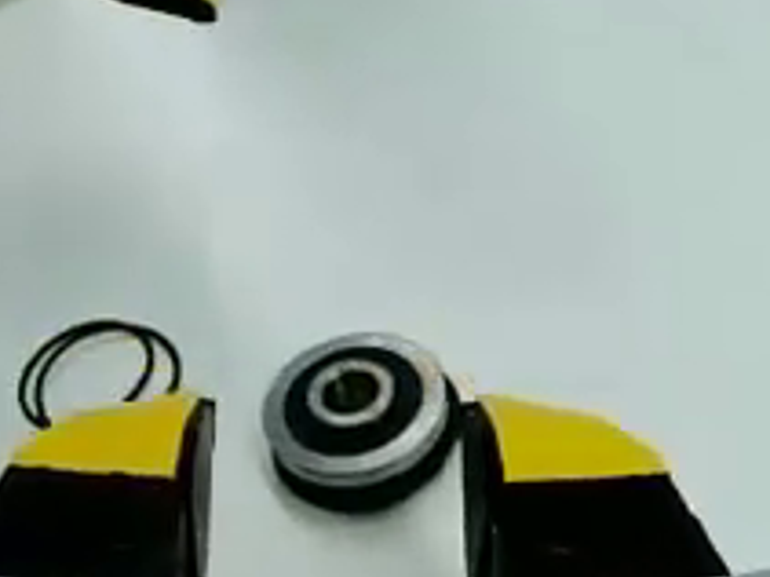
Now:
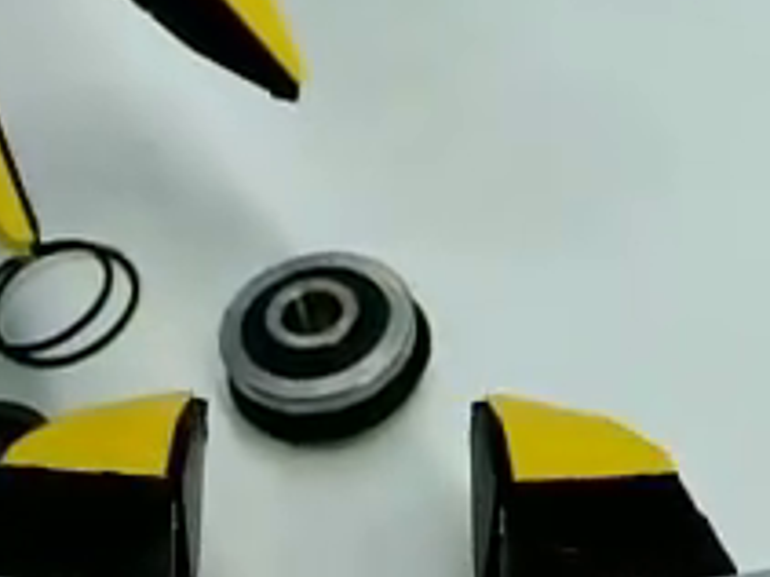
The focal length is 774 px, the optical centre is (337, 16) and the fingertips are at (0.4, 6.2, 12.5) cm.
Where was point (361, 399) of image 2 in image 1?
[397, 472]
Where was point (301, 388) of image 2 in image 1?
[340, 464]
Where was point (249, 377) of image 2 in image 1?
[292, 454]
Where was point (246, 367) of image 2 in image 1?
[289, 444]
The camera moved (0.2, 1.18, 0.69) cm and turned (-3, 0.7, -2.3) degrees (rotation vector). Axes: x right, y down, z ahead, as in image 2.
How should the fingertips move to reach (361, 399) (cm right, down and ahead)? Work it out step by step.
Same point in image 1: (397, 472)
Lens distortion: too large to triangulate
Depth ≈ 13.6 cm
Right of the camera ≈ 0.5 cm
Down from the camera ≈ 7.4 cm
From the fingertips = (right, down, depth) − fingertips = (0.5, 7.4, 13.6) − (0.4, 6.2, 12.5) = (0.1, 1.2, 1.1) cm
Between the fingers? maybe
